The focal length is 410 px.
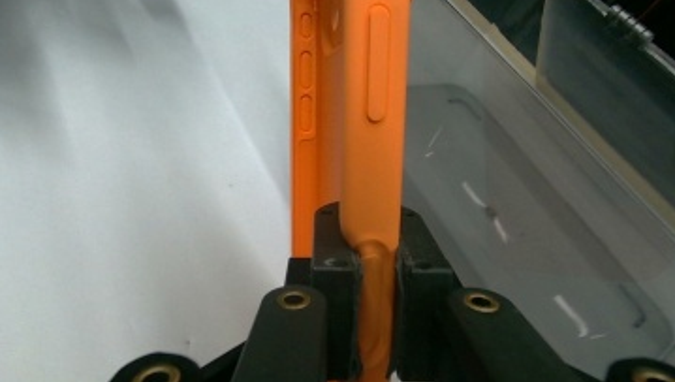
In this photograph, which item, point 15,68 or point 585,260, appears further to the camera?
point 585,260

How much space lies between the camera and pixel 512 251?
236 mm

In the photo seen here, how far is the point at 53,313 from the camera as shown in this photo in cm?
12.8

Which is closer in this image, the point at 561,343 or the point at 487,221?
the point at 561,343

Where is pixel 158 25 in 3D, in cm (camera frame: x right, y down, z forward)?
(-10.5, -9.7, 23.9)

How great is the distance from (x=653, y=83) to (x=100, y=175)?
312 mm

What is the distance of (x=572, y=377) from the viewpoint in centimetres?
5.2

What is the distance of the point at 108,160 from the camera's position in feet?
0.559

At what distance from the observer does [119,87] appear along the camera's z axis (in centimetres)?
19.8

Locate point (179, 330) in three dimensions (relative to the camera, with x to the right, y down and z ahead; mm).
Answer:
(-56, 49, 140)

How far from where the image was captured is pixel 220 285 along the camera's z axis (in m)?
0.156

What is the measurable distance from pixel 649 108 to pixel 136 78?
1.020ft

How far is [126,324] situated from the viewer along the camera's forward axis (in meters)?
0.134

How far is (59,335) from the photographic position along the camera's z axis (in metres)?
0.125

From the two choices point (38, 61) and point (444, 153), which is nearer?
point (38, 61)

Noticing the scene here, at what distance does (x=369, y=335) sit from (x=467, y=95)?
0.291m

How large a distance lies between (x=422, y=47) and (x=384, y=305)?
31.7cm
